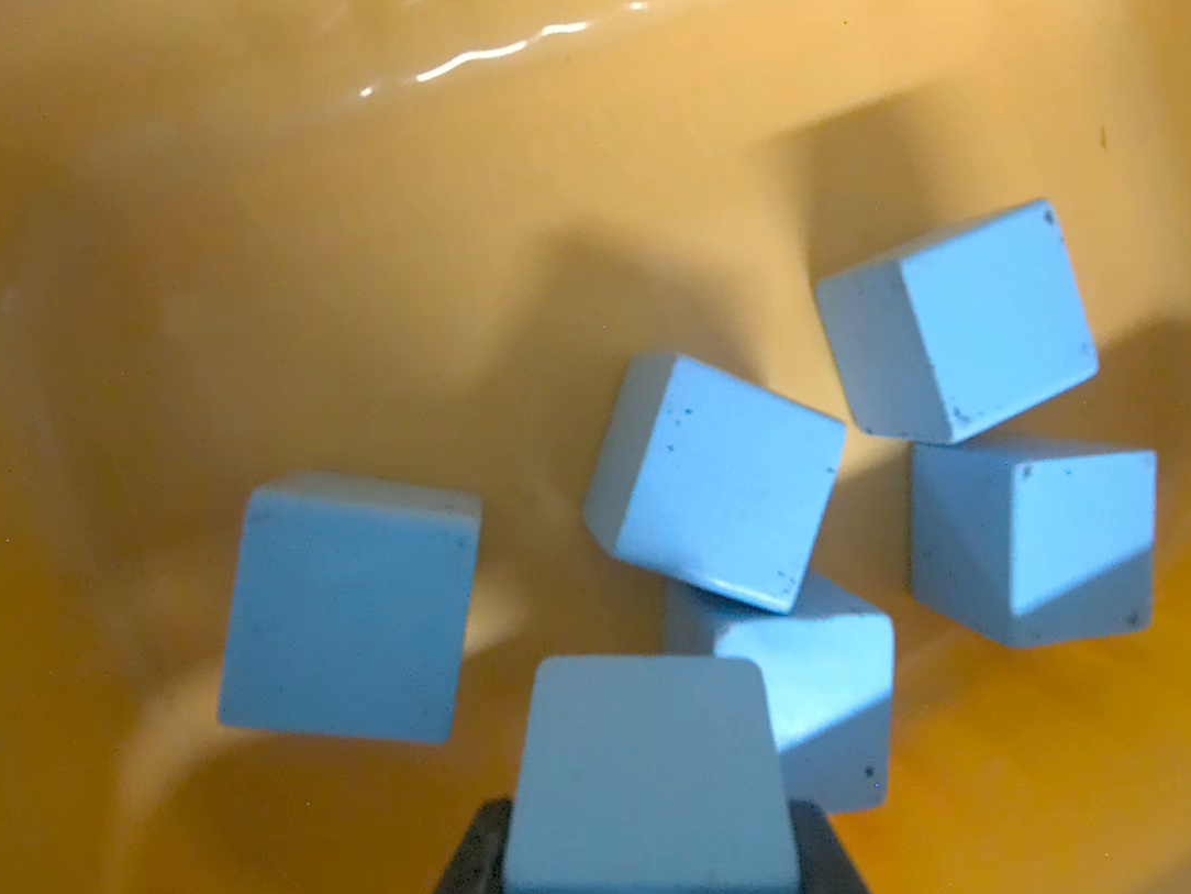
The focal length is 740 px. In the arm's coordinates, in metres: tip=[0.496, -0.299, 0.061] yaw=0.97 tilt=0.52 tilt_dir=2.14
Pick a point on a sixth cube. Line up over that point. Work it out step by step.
Sixth cube: pixel (641, 739)
Where the gripper would land: (643, 826)
Offset right in the picture ≈ -0.004 m
Offset up in the picture ≈ 0.018 m
Picture right, in the arm's axes = (cos(yaw), sin(yaw)) = (cos(0.97), sin(0.97)) = (0.565, 0.825)
Picture up, in the arm's axes = (-sin(yaw), cos(yaw)) = (-0.825, 0.565)
Move = offset right × picture right + offset up × picture up = -0.004 × (0.565, 0.825) + 0.018 × (-0.825, 0.565) = (-0.017, 0.007) m
Target = tip + move = (0.496, -0.299) + (-0.017, 0.007) = (0.479, -0.292) m
Distance to move = √((-0.017)² + 0.007²) = 0.018 m
Lined up before moving (within 0.02 m)? 0.018 < 0.02, so yes
